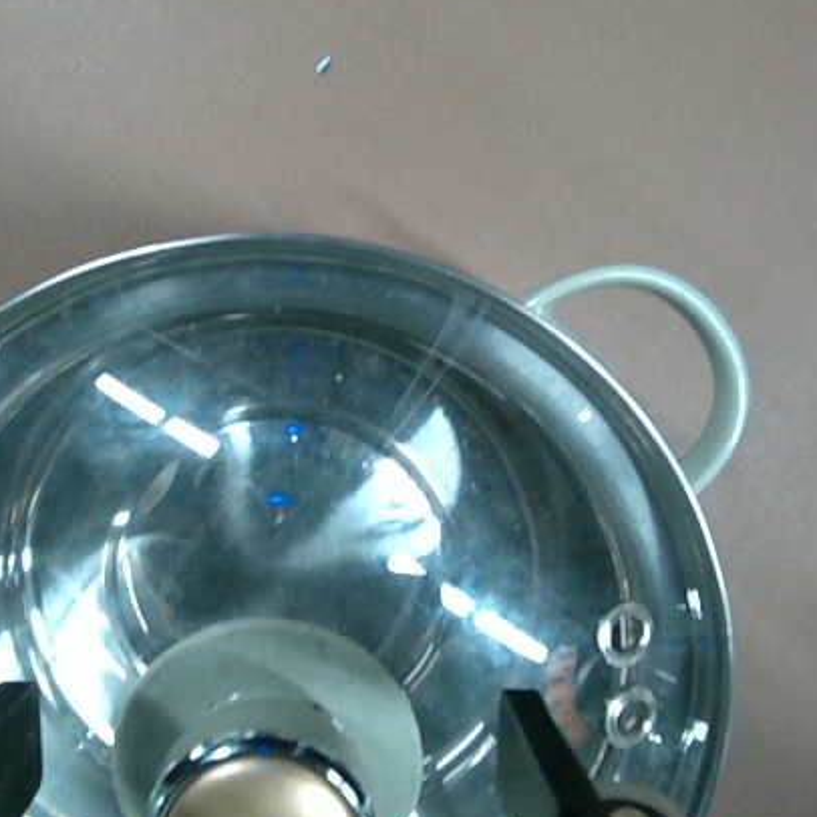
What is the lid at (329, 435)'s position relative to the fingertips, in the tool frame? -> 0.013 m to the right, 0.051 m up and 0.126 m forward
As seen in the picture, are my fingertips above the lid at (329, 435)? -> no
